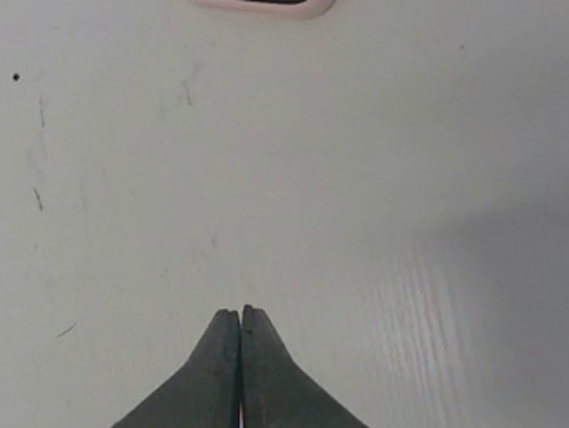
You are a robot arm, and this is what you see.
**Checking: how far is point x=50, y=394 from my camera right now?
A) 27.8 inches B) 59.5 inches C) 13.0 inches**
C) 13.0 inches

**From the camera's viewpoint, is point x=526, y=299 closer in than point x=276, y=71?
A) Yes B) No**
A) Yes

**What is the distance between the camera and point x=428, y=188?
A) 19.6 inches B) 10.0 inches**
B) 10.0 inches

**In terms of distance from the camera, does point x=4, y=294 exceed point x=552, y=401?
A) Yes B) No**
A) Yes

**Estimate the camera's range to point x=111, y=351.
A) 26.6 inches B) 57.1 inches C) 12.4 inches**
C) 12.4 inches

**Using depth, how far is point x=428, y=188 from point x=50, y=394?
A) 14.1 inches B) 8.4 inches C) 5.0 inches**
B) 8.4 inches

